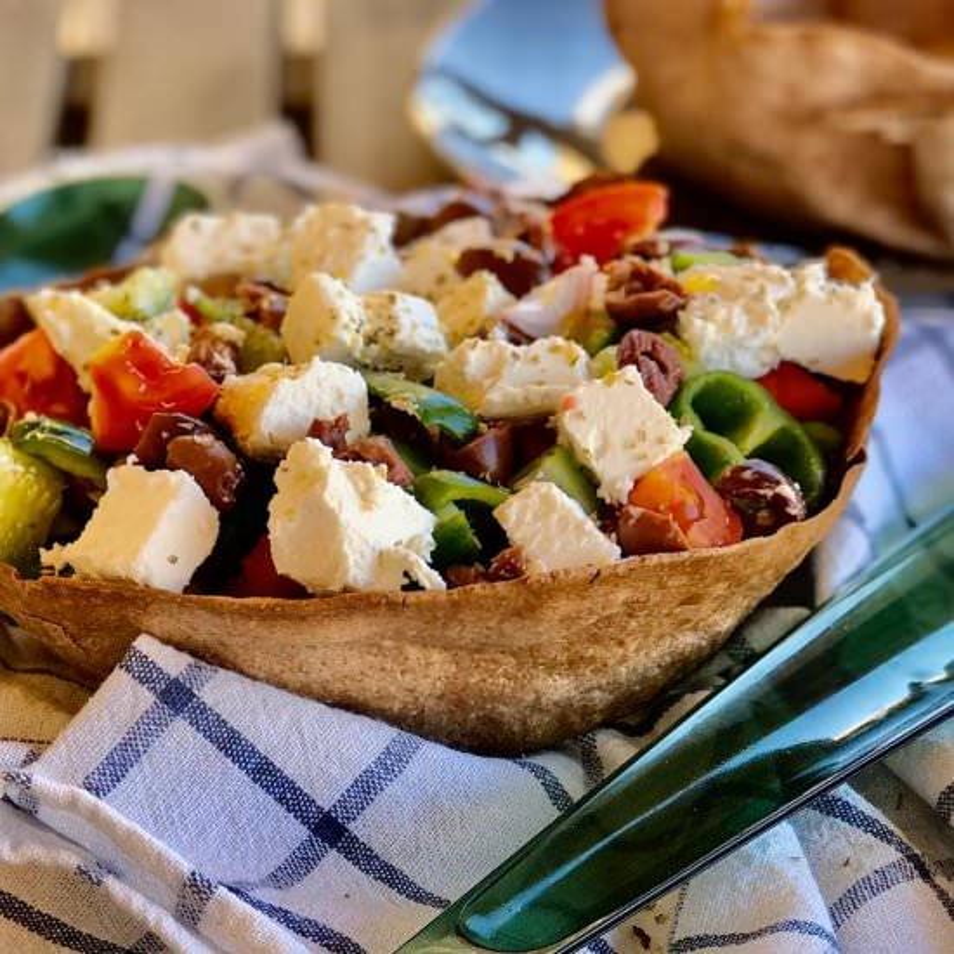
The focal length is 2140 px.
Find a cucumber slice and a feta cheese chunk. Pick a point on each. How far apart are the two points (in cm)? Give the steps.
Cucumber slice: at (424, 405), depth: about 42.4 cm
Feta cheese chunk: at (144, 531), depth: about 40.1 cm
Difference in the image plane: about 5.7 cm
Depth difference = 42.4 - 40.1 = 2.3 cm
Total distance = sqrt(difference in the image plane^2 + depth difference^2) = sqrt(5.7^2 + 2.3^2) = 6.1 cm
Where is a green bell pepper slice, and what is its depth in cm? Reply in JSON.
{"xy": [746, 431], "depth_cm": 44.0}
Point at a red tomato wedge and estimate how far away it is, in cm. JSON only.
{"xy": [141, 389], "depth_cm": 42.9}
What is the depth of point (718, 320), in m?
0.444
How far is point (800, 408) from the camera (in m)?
0.458
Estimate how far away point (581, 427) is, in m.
0.417
